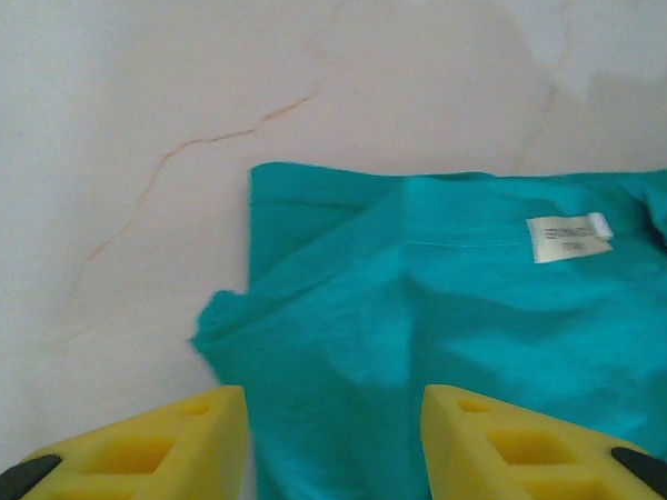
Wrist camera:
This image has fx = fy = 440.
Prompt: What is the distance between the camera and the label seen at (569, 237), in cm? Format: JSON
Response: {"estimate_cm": 16.0}

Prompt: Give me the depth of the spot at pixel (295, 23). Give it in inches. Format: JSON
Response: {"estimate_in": 8.2}

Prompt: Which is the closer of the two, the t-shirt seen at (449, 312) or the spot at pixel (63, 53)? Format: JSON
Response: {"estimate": "t-shirt seen at (449, 312)"}

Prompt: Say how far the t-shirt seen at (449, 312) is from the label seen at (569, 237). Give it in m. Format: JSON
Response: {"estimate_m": 0.053}

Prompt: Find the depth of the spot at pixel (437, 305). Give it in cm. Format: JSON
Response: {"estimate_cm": 15.4}

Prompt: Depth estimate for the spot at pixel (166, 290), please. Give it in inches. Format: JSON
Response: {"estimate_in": 6.6}

